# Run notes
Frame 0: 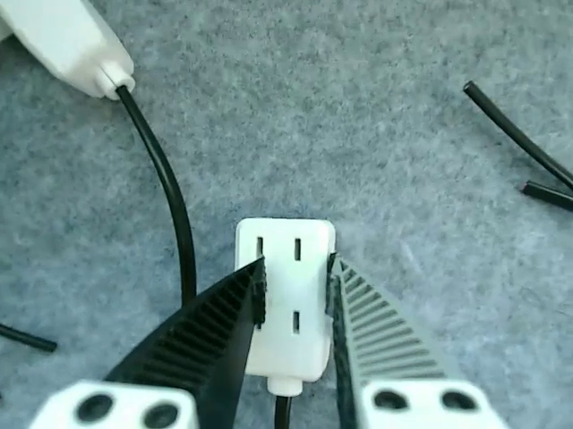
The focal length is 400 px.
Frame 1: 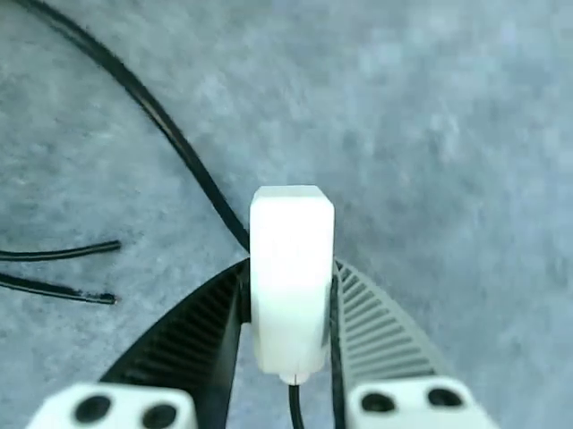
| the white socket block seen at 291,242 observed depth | 4.0 in |
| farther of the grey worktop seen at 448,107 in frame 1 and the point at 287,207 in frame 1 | the grey worktop seen at 448,107 in frame 1 |
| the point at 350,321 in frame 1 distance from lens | 3.8 in |
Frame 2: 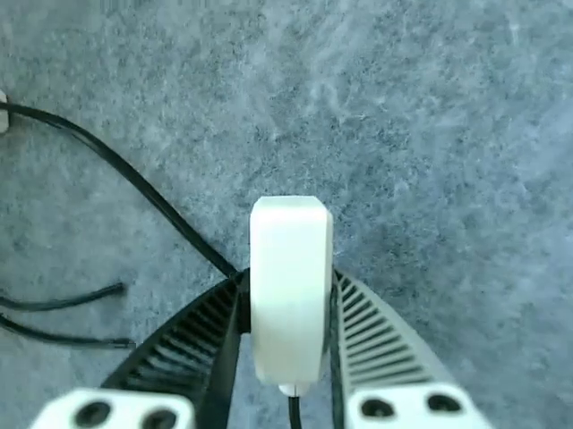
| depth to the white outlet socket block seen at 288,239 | 3.9 in |
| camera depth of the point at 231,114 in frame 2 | 6.1 in |
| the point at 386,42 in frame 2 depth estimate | 5.4 in |
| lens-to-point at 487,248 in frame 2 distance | 5.4 in |
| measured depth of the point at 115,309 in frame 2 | 7.3 in |
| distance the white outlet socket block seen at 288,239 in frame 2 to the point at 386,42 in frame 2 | 3.2 in |
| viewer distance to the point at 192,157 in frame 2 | 6.4 in |
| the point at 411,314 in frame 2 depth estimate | 5.8 in |
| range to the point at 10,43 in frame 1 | 4.6 in |
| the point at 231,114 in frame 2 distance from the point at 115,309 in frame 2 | 4.1 in |
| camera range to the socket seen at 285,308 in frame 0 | 4.7 in |
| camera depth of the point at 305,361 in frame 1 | 4.4 in |
